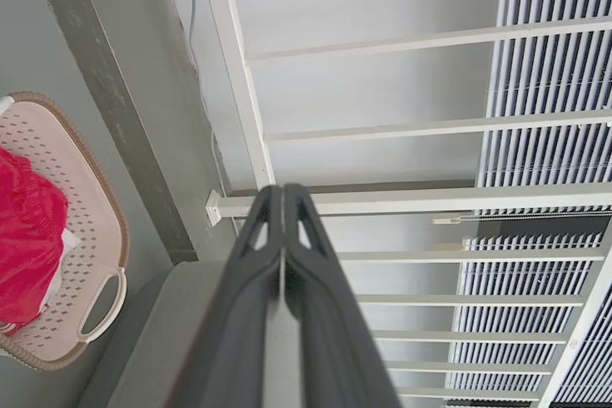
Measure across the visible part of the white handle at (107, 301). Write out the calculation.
True size ≈ 10.1 cm
Opposite edges: (85, 342), (124, 271)
Apparent size = √((124 - 85)² + (342 - 271)²) = 81 px
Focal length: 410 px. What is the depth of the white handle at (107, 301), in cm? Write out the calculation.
Distance = focal length × true size / apparent size = 410 × 10.1 / 81 = 51.1 cm
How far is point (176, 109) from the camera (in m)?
0.916
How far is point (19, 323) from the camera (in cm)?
46.8
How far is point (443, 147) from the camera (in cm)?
105.3
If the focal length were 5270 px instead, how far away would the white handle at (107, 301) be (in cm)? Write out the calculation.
Distance = focal length × true size / apparent size = 5270 × 10.1 / 81 = 657.1 cm
